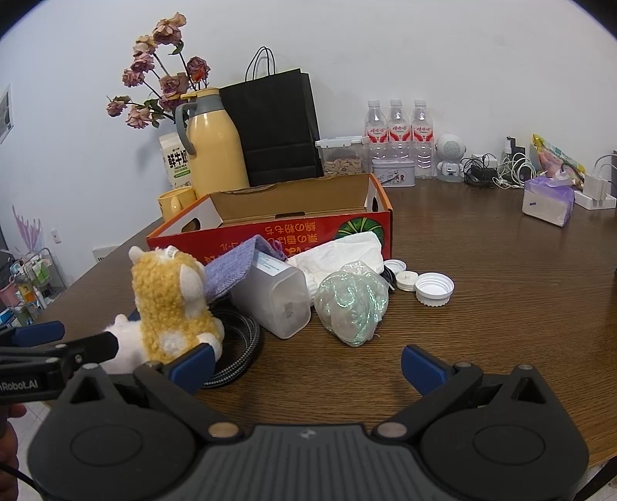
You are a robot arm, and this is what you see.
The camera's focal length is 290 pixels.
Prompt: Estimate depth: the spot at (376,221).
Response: Somewhere near 12.3 in.

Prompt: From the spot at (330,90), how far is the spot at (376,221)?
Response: My estimate is 23.1 in.

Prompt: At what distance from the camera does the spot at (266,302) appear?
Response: Roughly 9.2 in.

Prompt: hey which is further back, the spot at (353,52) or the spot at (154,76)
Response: The spot at (154,76) sits farther back.

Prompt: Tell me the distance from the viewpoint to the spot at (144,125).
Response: That's 24.1 in.

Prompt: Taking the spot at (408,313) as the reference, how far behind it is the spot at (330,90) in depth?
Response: It's 16.2 in deeper.

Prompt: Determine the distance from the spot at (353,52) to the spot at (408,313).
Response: That's roughly 28.9 in.

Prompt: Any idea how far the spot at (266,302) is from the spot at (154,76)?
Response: Roughly 39.2 in in a straight line.

